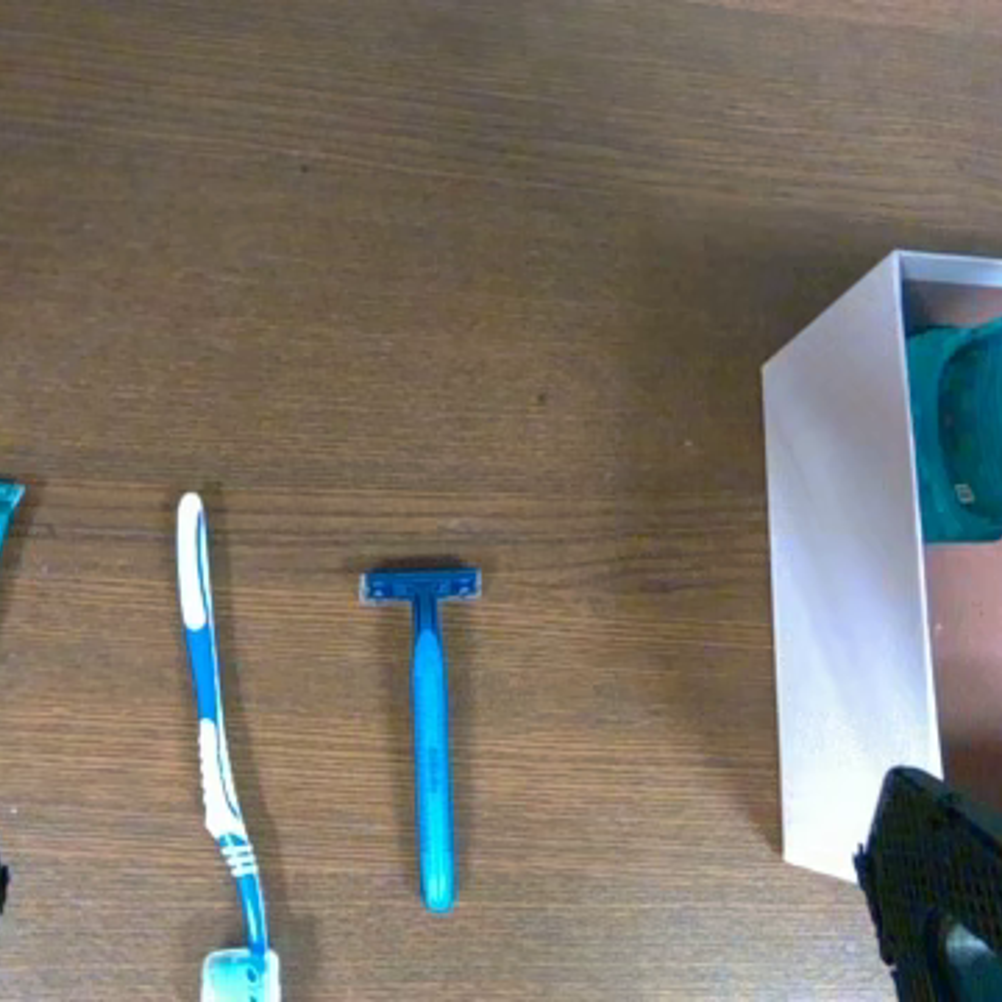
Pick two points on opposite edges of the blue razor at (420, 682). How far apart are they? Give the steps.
Real span ≈ 10.6 cm
Edge pixels: (420, 569), (420, 886)
Span in pixels = 886 - 569 = 317 px
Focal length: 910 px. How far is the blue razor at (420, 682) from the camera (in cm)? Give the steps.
Depth = focal length × real span / span in pixels = 910 × 10.6 / 317 = 30.4 cm
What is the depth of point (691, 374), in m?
0.364
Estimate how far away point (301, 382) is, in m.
0.347
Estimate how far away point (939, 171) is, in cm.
40.3
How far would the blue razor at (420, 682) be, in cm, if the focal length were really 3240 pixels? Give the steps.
Depth = focal length × real span / span in pixels = 3240 × 10.6 / 317 = 108.3 cm
